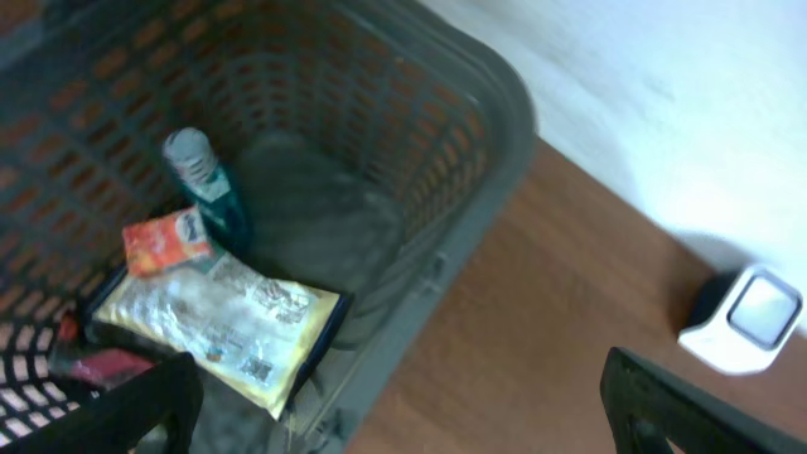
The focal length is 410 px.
Which half of the photo, right or left, would you crop off to keep the white printed wrapper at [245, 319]?
Answer:
Right
Does the white printed wrapper lie within pixel columns width / 2 to width?
Answer:
No
Which side of the photo, bottom or top, should a crop start from so that the white printed wrapper disappears before the crinkled orange-red plastic snack packet at [167, 241]?
Answer:
Bottom
If I poke the crinkled orange-red plastic snack packet at [167, 241] on its left side, will it slide toward the centre of the photo?
Answer:
Yes
Turn this photo upside down. Is the gripper then to the right or left of the crinkled orange-red plastic snack packet at [167, 241]?
Answer:
Left
